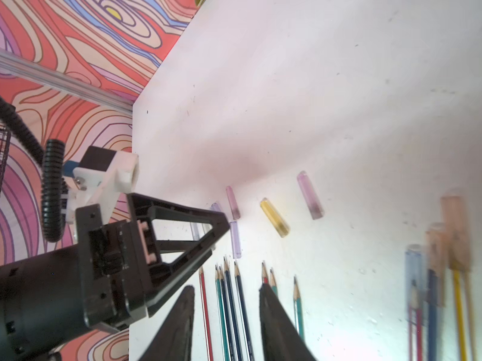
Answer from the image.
- Estimate the distance from the fingertips to the black pencil located at column 226, row 268.
- about 21.3 cm
- Based on this wrist cam shot, is the red pencil located at column 202, row 281 left of where the TCP is now? True or false?
- true
- How far forward of the tool tip is the red pencil located at column 202, row 281, along the tool axis?
- about 16.2 cm
